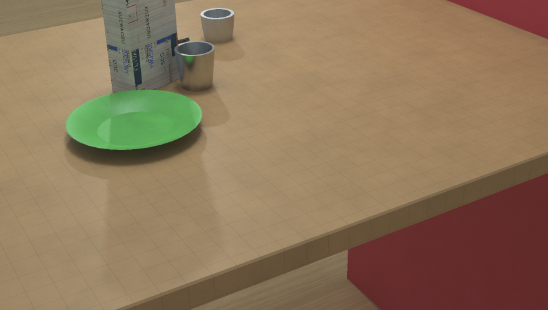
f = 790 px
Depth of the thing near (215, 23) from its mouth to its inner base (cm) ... 3.8
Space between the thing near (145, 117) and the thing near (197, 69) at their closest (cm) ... 4.3
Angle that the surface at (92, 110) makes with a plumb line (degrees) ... 68
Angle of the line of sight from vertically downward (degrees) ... 61
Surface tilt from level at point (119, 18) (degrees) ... 90
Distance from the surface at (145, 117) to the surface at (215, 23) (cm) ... 26.9
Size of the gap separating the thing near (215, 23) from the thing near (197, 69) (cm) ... 12.7
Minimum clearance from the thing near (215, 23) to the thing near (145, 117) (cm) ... 21.6
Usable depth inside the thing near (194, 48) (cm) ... 5.1
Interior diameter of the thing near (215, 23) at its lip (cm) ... 4.2
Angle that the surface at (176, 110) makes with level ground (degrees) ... 24
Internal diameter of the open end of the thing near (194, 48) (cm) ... 4.7
